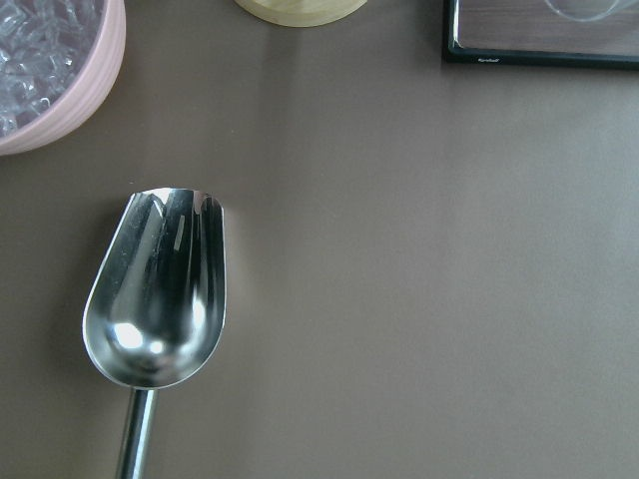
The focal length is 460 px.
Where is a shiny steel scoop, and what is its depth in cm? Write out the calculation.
Position in the image: (160, 298)
Opposite edges: (86, 306), (211, 356)
Apparent size = sqrt((211 - 86)^2 + (356 - 306)^2) = 135 px
Physical size: about 9.7 cm
Depth = focal length * physical size / apparent size = 460 * 9.7 / 135 = 33.1 cm
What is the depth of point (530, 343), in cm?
36.6
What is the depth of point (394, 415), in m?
0.363
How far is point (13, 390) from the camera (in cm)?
36.1
